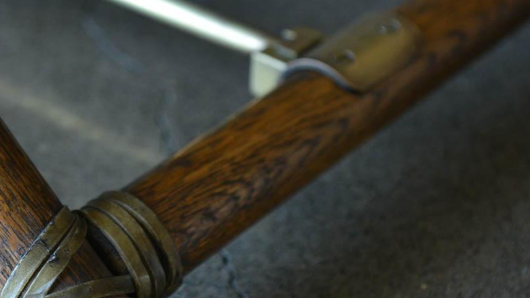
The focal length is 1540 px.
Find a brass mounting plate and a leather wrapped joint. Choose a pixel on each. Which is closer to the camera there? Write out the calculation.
Brass mounting plate: pixel (363, 51), depth ≈ 67.9 cm
Leather wrapped joint: pixel (96, 295), depth ≈ 57.5 cm
Comparison: 57.5 < 67.9
Closer: leather wrapped joint
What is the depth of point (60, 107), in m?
0.769
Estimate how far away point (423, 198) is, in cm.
71.4
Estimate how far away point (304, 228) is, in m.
0.698
